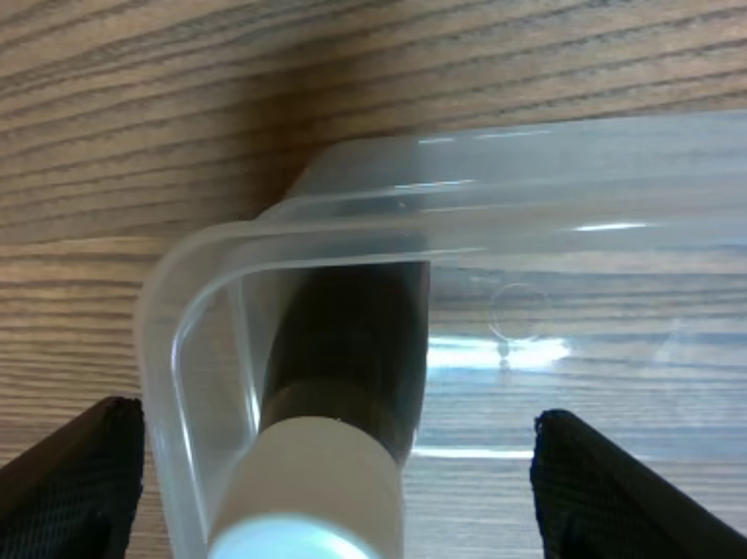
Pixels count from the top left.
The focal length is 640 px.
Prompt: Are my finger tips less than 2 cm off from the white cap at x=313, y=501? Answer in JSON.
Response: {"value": true}

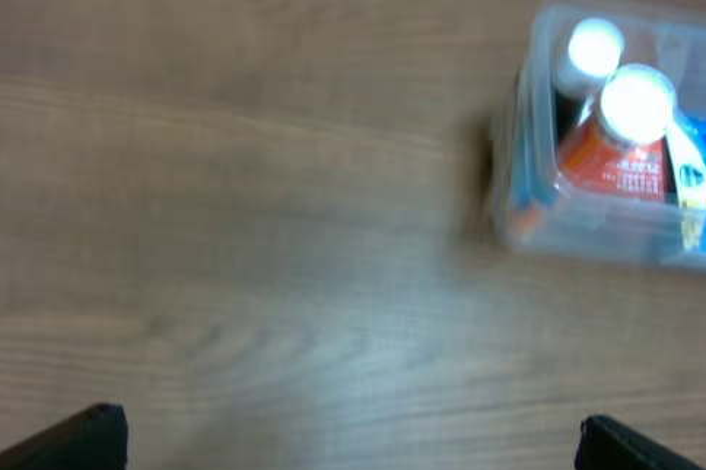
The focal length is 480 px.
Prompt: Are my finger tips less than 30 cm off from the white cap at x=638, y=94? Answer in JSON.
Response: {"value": true}

